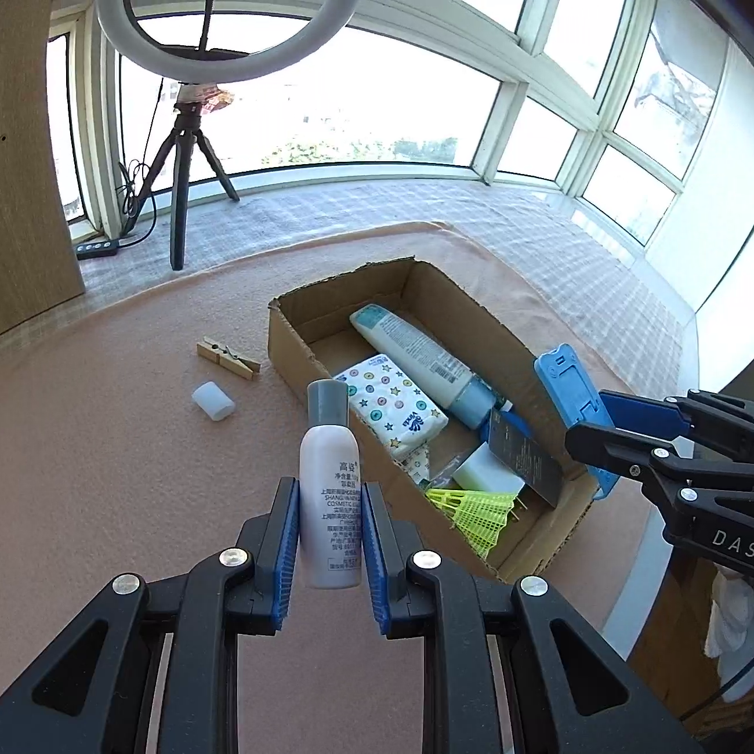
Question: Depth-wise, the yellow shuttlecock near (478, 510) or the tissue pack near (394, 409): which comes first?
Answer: The yellow shuttlecock

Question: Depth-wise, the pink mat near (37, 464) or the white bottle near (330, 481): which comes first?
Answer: The white bottle

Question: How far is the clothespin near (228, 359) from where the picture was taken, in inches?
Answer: ~11.1 in

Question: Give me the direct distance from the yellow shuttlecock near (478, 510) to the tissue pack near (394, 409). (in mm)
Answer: ~89 mm

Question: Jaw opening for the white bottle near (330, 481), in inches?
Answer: ~0.8 in

